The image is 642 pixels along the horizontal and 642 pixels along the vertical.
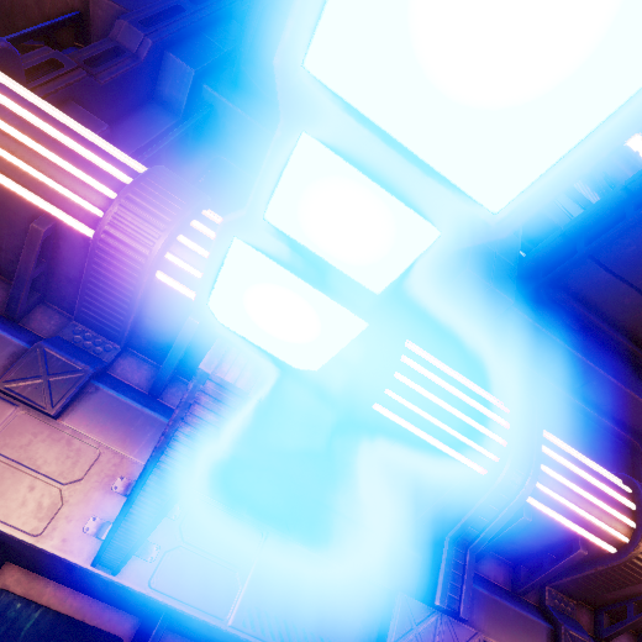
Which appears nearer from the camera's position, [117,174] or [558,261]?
[117,174]

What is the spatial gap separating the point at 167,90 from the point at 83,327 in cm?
343

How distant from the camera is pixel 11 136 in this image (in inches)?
103

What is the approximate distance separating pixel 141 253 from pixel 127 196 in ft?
1.23

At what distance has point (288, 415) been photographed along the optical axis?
331 centimetres

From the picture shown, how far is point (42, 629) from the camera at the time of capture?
105 inches

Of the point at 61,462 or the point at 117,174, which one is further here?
the point at 117,174

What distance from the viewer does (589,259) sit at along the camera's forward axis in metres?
5.63

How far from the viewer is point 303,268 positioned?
521 millimetres

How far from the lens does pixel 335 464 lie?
3.53m

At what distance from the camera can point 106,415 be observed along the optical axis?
9.22ft

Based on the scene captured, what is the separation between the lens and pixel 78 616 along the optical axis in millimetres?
2644

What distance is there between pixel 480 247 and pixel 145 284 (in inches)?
186

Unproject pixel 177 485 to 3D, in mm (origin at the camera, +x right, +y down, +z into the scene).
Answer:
(-516, 596, 1409)

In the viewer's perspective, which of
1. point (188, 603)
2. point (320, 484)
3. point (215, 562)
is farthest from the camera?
point (320, 484)

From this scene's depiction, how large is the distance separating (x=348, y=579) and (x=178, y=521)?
138 cm

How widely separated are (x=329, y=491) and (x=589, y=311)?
510 cm

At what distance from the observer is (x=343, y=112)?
360 millimetres

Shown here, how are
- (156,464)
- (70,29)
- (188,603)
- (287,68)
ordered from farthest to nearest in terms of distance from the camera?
(70,29)
(188,603)
(156,464)
(287,68)

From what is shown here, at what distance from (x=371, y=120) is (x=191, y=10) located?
240 inches

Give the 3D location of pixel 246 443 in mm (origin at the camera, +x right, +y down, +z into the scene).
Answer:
(-624, 1040, 3291)

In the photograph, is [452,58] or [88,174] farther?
[88,174]

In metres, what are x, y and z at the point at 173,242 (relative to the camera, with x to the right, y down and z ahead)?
(-1.01, -0.53, 2.78)
